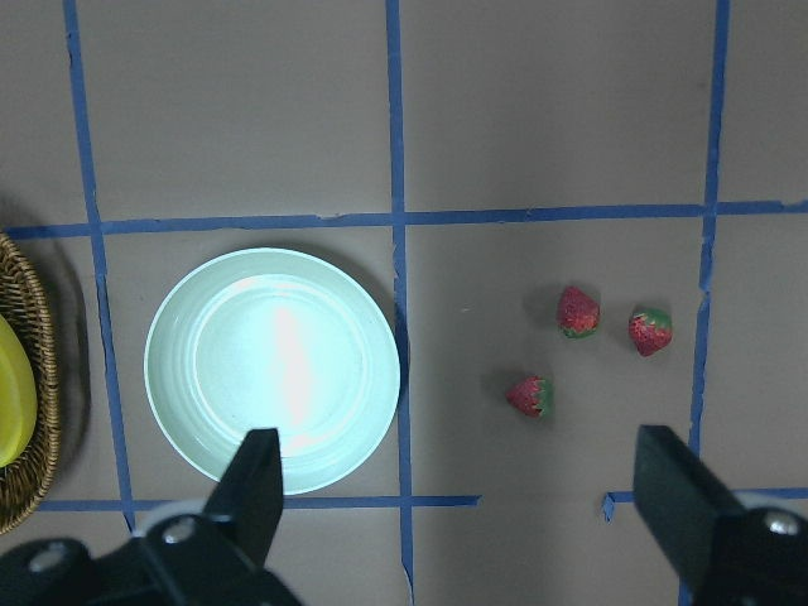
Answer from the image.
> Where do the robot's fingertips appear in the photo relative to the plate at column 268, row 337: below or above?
below
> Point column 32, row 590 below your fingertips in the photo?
yes
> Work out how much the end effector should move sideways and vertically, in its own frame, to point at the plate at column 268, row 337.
left by 13.3 cm; down by 5.3 cm
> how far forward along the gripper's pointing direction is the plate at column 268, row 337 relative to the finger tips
29.8 cm
